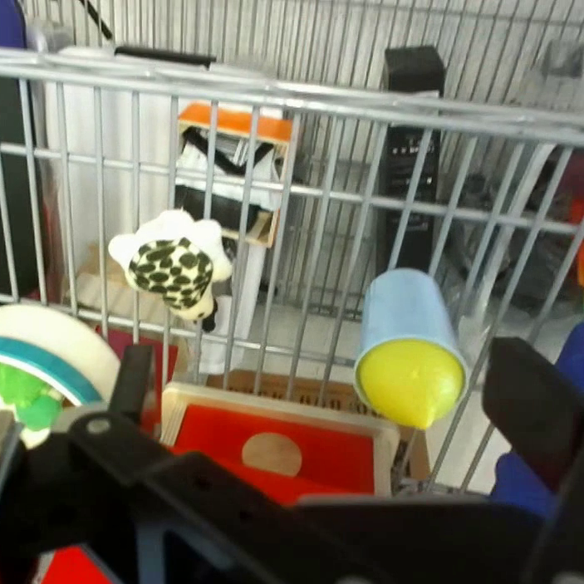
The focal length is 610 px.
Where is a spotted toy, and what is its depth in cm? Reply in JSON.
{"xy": [171, 265], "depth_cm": 30.1}
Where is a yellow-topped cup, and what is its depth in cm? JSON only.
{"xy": [414, 332], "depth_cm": 26.0}
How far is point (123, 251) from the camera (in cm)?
30.8
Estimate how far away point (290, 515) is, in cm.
8.4
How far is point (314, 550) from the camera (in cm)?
7.5
